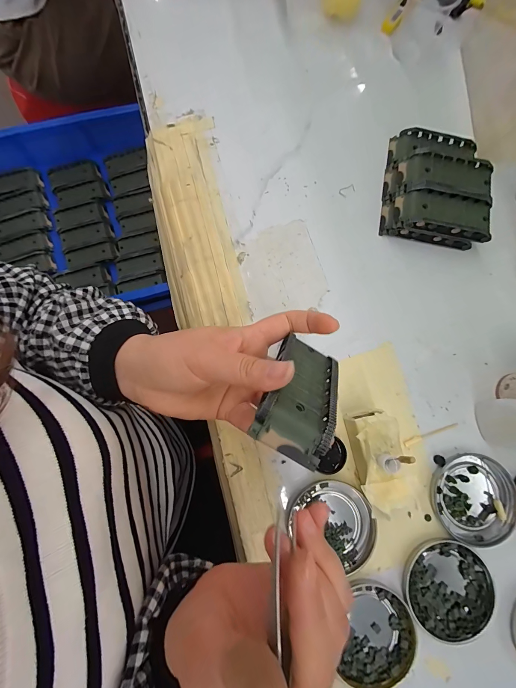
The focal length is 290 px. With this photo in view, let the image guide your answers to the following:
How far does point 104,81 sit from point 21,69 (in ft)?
0.515

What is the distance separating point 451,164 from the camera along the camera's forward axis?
30.7 cm

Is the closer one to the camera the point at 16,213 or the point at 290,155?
the point at 290,155

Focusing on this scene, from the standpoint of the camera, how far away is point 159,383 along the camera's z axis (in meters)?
0.190

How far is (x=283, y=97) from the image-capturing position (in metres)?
0.357

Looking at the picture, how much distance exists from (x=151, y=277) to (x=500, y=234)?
51.8 centimetres

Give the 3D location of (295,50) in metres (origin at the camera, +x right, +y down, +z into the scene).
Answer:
(0.048, -0.380, 0.370)

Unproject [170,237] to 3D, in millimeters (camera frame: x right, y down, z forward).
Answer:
(-95, -116, 311)

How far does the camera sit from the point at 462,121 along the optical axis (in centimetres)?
34.8

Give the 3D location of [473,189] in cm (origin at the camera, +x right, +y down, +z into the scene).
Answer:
(22.3, -16.0, 29.7)

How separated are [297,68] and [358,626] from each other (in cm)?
61.8

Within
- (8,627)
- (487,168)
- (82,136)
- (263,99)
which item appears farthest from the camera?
(82,136)

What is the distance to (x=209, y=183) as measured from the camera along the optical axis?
32.7cm

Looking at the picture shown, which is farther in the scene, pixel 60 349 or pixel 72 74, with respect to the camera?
pixel 72 74

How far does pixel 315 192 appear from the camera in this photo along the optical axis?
0.331 metres

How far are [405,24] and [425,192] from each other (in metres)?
0.272

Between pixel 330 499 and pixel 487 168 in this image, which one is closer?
pixel 330 499

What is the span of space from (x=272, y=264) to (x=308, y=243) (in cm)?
4.9

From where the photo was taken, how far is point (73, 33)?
0.559 metres

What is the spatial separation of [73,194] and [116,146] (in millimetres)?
127

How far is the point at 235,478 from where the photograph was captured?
27.2 centimetres

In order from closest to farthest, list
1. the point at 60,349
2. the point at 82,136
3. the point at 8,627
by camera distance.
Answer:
1. the point at 8,627
2. the point at 60,349
3. the point at 82,136

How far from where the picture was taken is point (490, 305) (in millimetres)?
311
